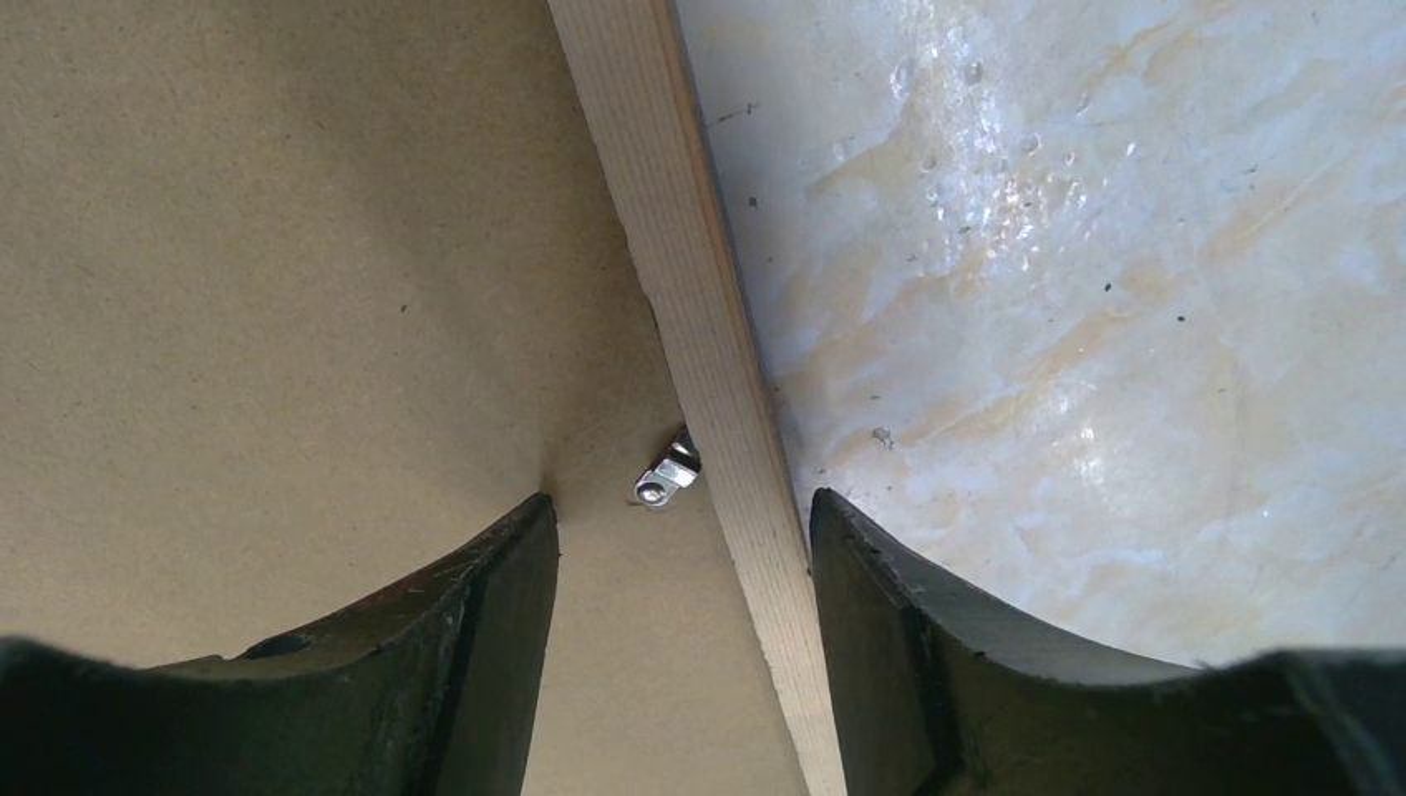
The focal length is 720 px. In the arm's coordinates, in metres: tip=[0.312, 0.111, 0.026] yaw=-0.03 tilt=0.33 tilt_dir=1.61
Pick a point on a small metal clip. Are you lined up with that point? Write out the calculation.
Small metal clip: at (675, 471)
Where the gripper would land: (685, 481)
Error right in the picture ≈ -0.002 m
Error up in the picture ≈ 0.002 m
Picture right, in the arm's axes = (cos(yaw), sin(yaw)) = (cos(-0.03), sin(-0.03)) = (1.000, -0.030)
Picture up, in the arm's axes = (-sin(yaw), cos(yaw)) = (0.030, 1.000)
Move = error right × picture right + error up × picture up = -0.002 × (1.000, -0.030) + 0.002 × (0.030, 1.000) = (-0.002, 0.002) m
Goal = tip + move = (0.312, 0.111) + (-0.002, 0.002) = (0.310, 0.113) m
Distance to move = √((-0.002)² + 0.002²) = 0.003 m
Lined up (within 0.02 m)? 0.003 < 0.02, so yes
